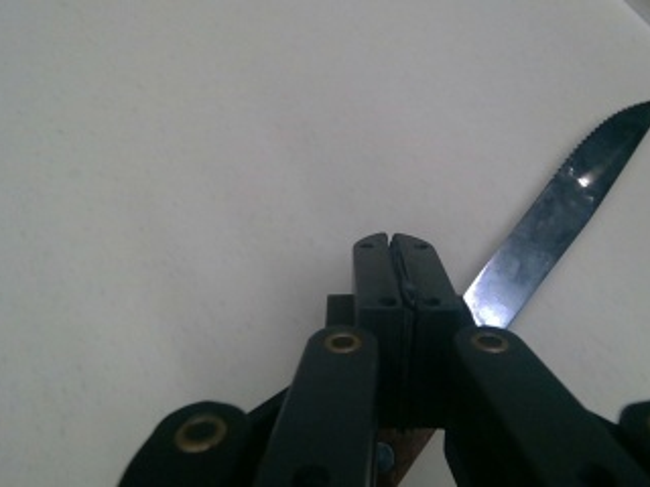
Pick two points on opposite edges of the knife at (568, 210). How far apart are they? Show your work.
Actual size ≈ 1.5 cm
Edge pixels: (543, 191), (585, 223)
Size in pixels = √((585 − 543)² + (223 − 191)²) = 53 px
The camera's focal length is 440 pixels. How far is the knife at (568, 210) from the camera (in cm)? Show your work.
Depth = focal length × actual size / size in pixels = 440 × 1.5 / 53 = 12.5 cm
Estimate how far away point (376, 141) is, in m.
0.133
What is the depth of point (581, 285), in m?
0.122
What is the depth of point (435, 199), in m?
0.127
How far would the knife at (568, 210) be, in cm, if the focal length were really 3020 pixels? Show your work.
Depth = focal length × actual size / size in pixels = 3020 × 1.5 / 53 = 85.5 cm
